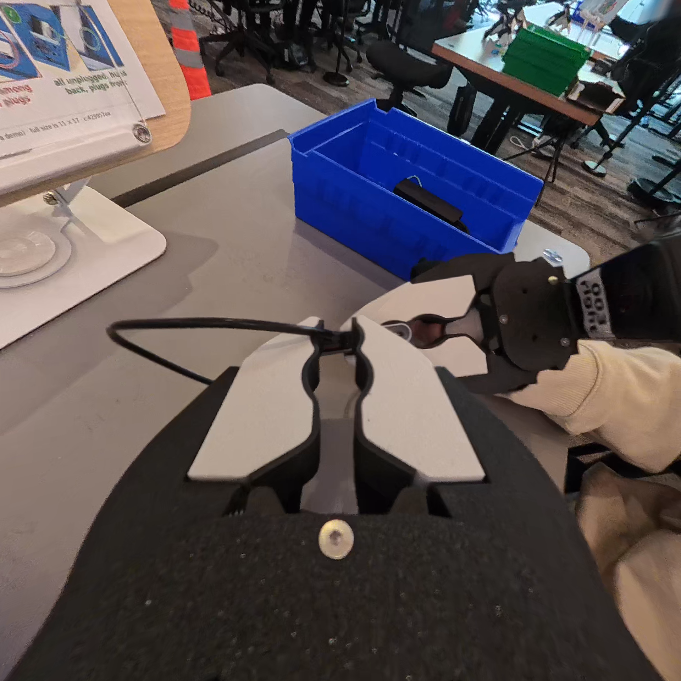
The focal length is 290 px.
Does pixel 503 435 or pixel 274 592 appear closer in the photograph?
pixel 274 592

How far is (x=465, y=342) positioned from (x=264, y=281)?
23.9 centimetres

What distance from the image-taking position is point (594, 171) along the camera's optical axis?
277.6 centimetres

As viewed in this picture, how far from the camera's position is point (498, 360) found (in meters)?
0.186

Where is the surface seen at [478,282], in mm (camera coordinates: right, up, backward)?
(90, 38, -187)

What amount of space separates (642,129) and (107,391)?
20.961ft

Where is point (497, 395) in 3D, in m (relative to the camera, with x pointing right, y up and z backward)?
(0.170, -0.060, -0.309)

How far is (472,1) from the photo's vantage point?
1.788m

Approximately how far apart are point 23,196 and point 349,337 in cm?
24.0

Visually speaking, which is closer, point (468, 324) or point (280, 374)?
point (280, 374)

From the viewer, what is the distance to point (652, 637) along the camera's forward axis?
0.859 feet

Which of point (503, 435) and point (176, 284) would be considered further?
point (176, 284)

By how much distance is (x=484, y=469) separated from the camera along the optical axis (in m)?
0.064

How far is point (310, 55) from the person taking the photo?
105.86 inches

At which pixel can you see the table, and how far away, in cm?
(239,258), 34.8 cm

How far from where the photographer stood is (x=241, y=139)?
49.0 centimetres

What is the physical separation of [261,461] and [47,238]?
0.389 m

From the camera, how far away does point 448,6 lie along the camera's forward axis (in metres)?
1.843
